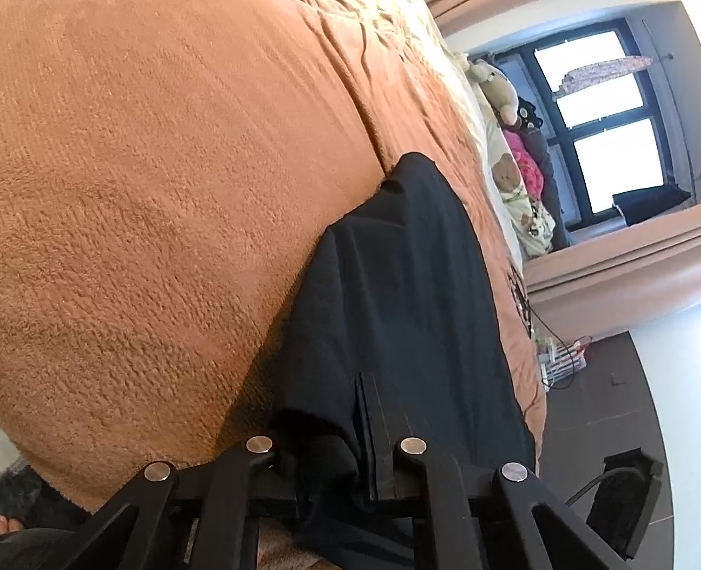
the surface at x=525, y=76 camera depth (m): 1.707
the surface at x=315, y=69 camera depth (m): 0.222
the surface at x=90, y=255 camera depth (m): 0.067
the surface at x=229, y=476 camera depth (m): 0.061
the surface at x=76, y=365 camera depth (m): 0.059
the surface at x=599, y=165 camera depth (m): 1.847
